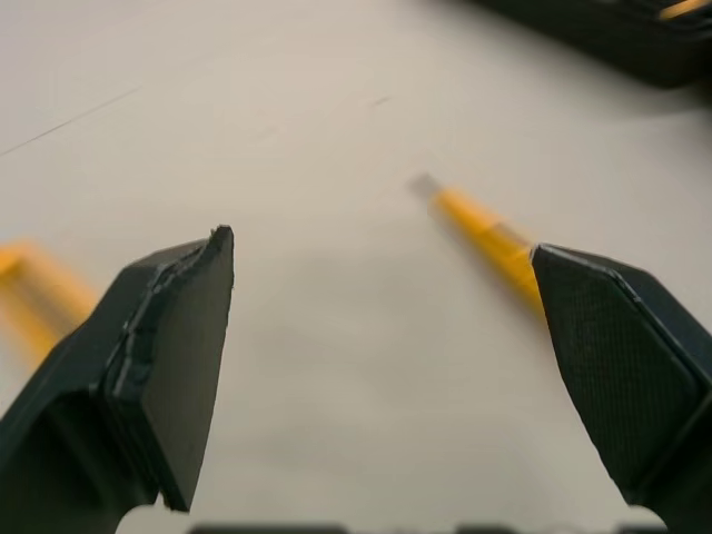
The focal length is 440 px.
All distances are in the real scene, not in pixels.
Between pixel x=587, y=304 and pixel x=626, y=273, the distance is 0.009 m.
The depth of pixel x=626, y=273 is 0.070 m.
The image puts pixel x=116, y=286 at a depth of 0.065 m.
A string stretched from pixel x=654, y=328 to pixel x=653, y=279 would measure 0.010 m.
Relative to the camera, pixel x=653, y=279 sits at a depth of 0.068 m.
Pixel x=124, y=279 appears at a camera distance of 0.067 m.
